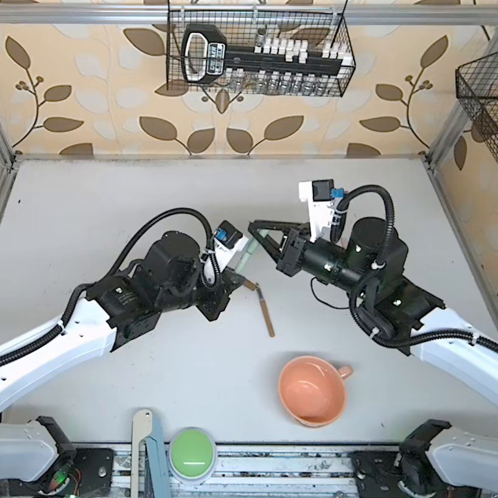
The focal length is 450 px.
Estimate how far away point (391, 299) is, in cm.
60.0
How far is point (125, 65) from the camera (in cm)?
103.3
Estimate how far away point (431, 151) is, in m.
1.231
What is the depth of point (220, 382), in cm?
85.2
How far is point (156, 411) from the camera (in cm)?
81.9
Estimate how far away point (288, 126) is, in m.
1.181
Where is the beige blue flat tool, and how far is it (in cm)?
(148, 440), 75.7 cm
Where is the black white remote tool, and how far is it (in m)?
(206, 55), 0.844 m
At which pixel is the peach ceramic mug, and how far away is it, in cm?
(315, 389), 83.2 cm
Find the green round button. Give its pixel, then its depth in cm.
(193, 453), 75.3 cm
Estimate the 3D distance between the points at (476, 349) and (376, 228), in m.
0.174
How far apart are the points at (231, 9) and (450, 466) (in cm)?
85.8
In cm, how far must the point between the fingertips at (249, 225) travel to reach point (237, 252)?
7.0
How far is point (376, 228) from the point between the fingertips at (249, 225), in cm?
20.6
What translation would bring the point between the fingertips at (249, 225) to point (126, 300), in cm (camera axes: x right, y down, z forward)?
-17.8, 8.7, -15.9
